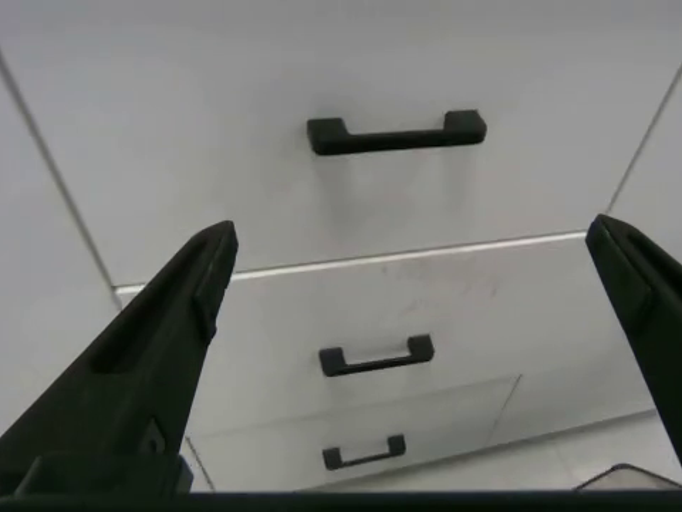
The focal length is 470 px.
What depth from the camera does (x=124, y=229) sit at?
29.5cm

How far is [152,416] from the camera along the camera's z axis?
8.3 cm

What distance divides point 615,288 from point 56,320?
34.2cm

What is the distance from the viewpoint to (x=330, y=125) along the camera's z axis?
26.8 centimetres

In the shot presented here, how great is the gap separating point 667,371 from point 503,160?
25.1 centimetres

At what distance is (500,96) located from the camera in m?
0.287

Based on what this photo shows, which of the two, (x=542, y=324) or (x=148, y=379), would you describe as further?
(x=542, y=324)

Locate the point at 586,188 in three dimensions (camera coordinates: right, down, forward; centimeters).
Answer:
(19.4, -5.3, 35.3)

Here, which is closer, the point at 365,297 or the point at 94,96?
the point at 94,96

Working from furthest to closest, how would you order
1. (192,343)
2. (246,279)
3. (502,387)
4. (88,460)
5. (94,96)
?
(502,387)
(246,279)
(94,96)
(192,343)
(88,460)

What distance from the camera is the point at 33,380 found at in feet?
1.196

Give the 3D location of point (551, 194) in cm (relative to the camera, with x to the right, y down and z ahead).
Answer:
(16.4, -4.8, 34.9)

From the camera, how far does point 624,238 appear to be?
0.107 meters

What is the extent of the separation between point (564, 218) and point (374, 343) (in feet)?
0.640

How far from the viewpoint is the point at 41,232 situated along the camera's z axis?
0.939ft

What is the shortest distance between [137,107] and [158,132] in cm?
1.6

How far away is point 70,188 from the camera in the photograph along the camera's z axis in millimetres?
272

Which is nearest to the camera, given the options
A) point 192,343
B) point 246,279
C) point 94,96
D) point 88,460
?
point 88,460

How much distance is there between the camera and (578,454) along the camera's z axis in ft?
2.275

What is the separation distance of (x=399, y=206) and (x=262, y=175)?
0.318ft

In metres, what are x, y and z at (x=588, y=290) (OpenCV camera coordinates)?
(0.246, 0.034, 0.441)

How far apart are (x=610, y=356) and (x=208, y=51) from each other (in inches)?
21.74
